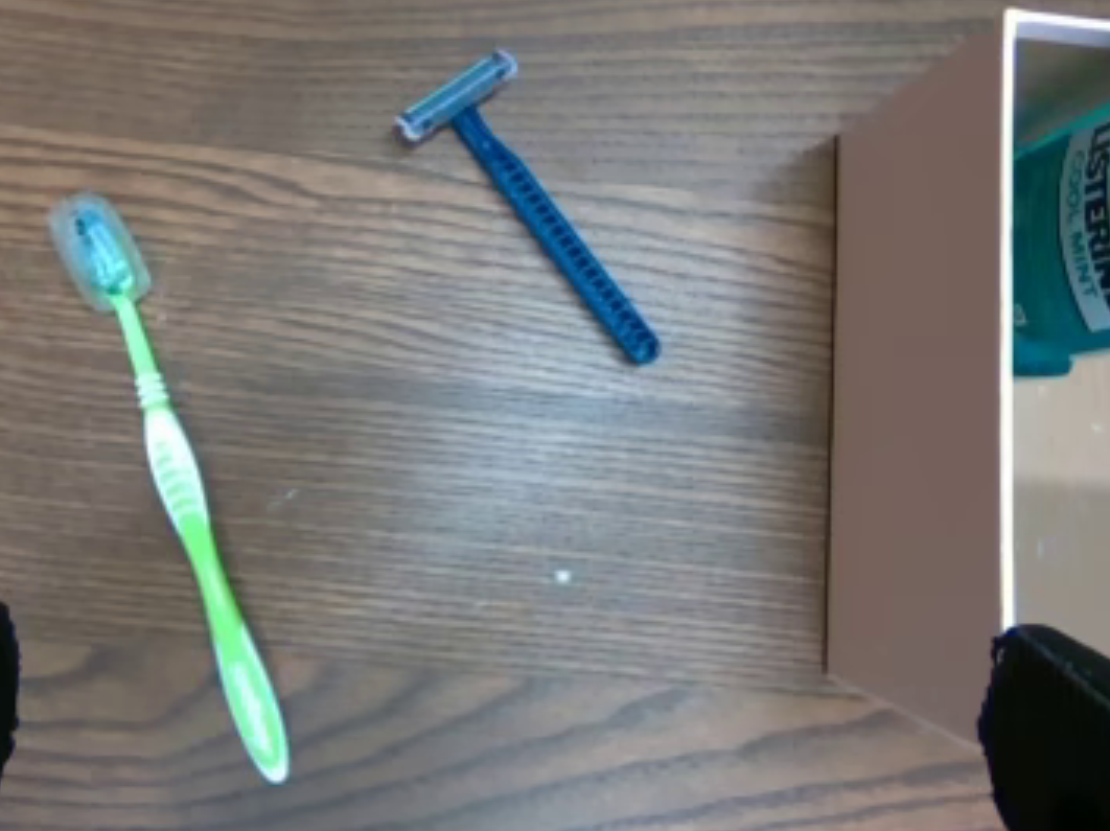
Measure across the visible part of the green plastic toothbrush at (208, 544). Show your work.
Actual size ≈ 18.0 cm
Opposite edges: (79, 197), (287, 755)
Size in pixels = √((287 - 79)² + (755 - 197)²) = 596 px
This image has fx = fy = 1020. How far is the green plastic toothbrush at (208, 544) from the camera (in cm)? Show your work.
Distance = focal length × actual size / size in pixels = 1020 × 18.0 / 596 = 30.8 cm
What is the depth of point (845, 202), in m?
0.348
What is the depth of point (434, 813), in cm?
31.1
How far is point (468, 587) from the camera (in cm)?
32.3
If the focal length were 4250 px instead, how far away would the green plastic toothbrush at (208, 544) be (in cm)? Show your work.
Distance = focal length × actual size / size in pixels = 4250 × 18.0 / 596 = 128.4 cm
